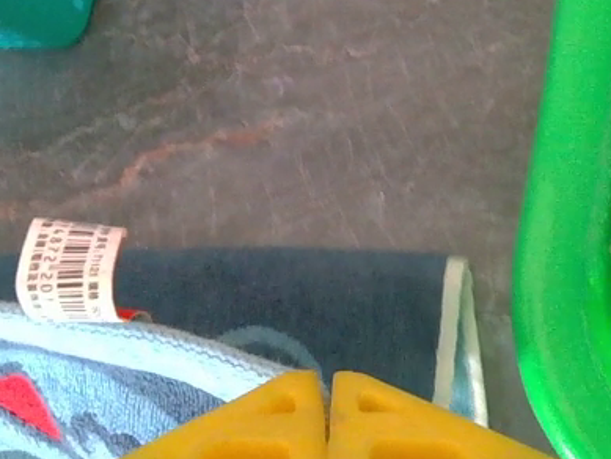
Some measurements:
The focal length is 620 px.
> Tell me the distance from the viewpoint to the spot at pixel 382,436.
It's about 7.4 cm away.
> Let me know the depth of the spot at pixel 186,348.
11.2 cm or so.
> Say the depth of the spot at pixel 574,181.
The depth is 15.4 cm.
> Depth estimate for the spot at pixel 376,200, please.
26.8 cm, roughly.
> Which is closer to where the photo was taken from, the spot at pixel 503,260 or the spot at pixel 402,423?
The spot at pixel 402,423 is closest.
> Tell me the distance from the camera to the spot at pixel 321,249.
About 27.1 cm from the camera.
